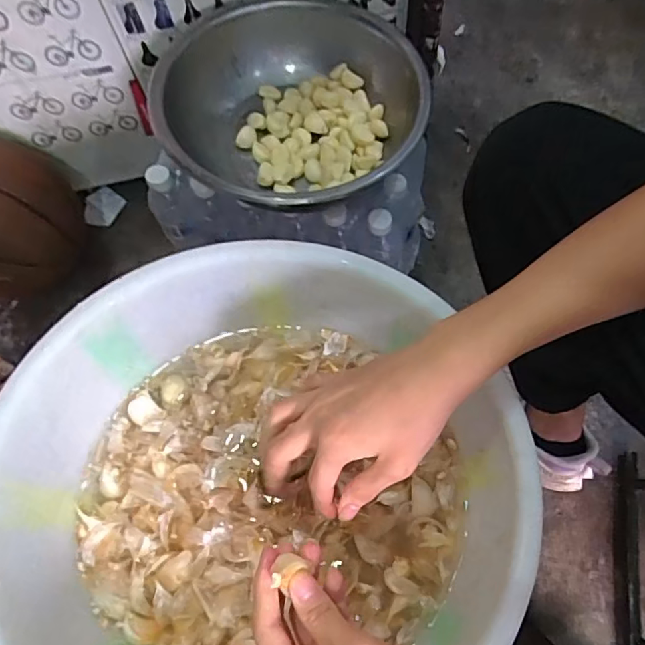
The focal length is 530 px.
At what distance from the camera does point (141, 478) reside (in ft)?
1.51

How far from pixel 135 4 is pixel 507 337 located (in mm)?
720

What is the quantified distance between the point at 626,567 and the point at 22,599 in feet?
2.42

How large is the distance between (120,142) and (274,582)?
2.823 feet

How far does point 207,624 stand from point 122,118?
0.79 metres

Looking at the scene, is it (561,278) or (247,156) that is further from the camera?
(247,156)

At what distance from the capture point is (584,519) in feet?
2.37

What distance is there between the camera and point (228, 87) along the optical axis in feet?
2.62

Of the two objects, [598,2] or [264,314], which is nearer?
[264,314]

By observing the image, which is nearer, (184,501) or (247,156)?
(184,501)

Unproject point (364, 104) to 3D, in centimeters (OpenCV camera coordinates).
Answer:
(6.7, -30.0, 80.1)

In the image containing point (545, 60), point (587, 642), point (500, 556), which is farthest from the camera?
point (545, 60)

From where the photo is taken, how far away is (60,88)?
87.7 centimetres

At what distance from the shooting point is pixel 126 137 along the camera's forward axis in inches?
38.10

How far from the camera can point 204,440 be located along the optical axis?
18.49 inches

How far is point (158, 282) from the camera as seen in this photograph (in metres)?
0.45

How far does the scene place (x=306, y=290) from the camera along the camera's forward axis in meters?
0.47

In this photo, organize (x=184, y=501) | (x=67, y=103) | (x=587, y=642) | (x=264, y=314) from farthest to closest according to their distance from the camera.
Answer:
(x=67, y=103), (x=587, y=642), (x=264, y=314), (x=184, y=501)

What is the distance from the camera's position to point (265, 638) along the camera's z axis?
0.918 ft

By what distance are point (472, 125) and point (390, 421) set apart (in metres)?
0.93

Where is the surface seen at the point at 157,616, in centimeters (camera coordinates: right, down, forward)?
(-12.8, 23.4, 41.0)

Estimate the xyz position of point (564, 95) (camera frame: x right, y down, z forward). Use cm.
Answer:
(51.7, -46.8, 114.0)

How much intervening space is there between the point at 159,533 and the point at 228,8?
695 mm
